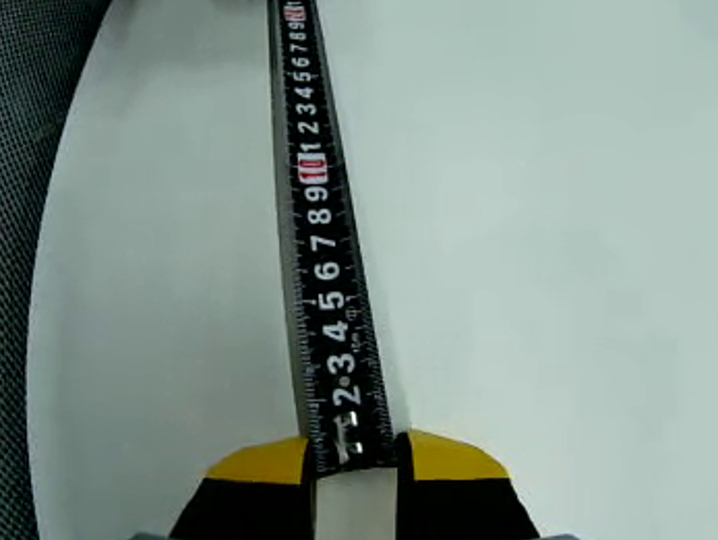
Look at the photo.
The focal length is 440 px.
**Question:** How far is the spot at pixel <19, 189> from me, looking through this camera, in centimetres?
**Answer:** 17.8 centimeters

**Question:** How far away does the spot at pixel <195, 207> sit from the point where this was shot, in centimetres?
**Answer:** 16.4 centimeters

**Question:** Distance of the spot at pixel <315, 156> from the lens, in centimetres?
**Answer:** 15.7 centimeters

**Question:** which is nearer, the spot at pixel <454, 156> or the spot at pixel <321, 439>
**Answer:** The spot at pixel <321, 439>

